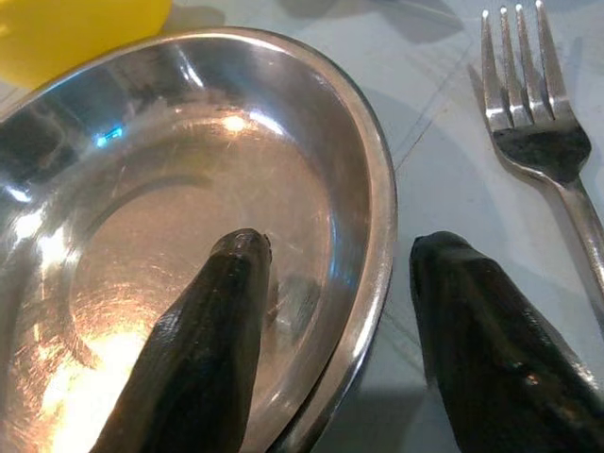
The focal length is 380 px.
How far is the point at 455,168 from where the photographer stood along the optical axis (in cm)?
12.0

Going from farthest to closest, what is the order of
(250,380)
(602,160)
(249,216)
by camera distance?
(249,216) → (602,160) → (250,380)

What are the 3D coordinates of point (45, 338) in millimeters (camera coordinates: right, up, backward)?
(-91, -41, -134)

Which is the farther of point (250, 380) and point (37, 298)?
point (37, 298)

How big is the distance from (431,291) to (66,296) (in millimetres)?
130

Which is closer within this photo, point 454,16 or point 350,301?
point 350,301

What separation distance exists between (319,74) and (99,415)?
125mm

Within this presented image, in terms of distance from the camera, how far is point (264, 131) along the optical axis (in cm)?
15.0

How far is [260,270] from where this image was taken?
0.290 ft

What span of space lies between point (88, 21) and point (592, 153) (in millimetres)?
184

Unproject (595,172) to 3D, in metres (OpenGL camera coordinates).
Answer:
(0.082, 0.014, -0.106)

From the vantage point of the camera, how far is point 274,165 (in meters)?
0.143

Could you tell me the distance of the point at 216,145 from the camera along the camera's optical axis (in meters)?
0.156

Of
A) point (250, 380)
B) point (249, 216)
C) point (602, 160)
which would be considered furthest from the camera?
point (249, 216)

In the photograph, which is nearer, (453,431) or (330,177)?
(453,431)

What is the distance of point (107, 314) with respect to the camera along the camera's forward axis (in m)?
0.132

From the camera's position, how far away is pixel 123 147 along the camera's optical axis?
0.553 feet

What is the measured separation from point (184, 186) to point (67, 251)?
54 millimetres

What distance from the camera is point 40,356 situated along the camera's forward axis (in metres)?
0.131

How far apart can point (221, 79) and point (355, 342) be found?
4.65 inches

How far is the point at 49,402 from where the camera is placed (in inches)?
4.77

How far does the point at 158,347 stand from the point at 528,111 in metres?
0.123

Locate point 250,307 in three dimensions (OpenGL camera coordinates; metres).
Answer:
(-0.010, -0.017, -0.075)
